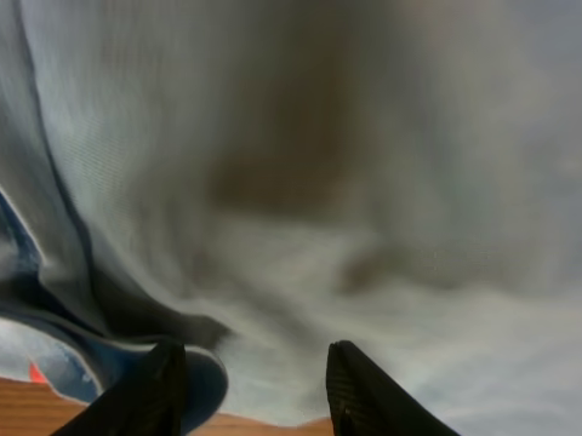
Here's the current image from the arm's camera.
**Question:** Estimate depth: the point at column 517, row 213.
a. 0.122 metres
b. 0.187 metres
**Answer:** a

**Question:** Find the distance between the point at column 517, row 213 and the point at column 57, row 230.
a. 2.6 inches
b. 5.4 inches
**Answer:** b

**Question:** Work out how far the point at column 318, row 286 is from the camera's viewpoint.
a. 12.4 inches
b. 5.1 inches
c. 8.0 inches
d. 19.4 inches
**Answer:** b

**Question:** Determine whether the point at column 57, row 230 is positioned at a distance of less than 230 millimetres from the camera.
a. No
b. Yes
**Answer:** b

